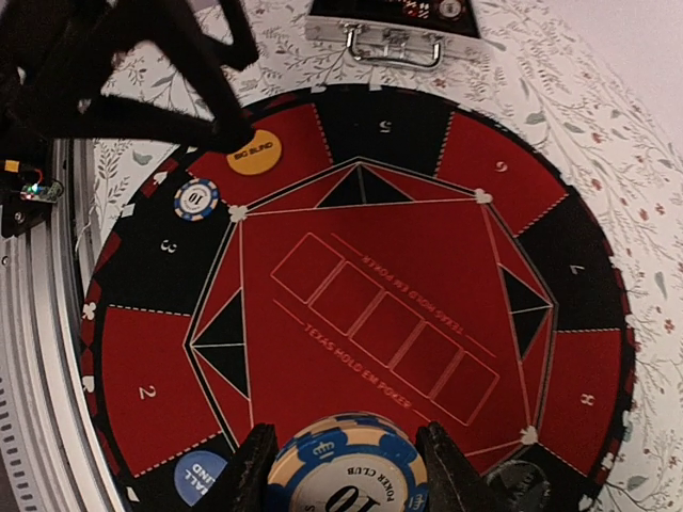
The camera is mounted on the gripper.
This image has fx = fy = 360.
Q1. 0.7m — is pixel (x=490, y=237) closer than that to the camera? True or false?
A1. True.

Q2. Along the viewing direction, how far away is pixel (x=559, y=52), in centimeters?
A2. About 40.0cm.

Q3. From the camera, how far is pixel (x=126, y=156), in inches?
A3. About 12.0in.

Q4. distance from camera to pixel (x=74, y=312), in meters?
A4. About 0.253m.

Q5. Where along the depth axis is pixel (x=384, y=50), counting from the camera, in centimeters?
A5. About 36.6cm.

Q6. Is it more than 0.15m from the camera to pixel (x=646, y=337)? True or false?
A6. True.

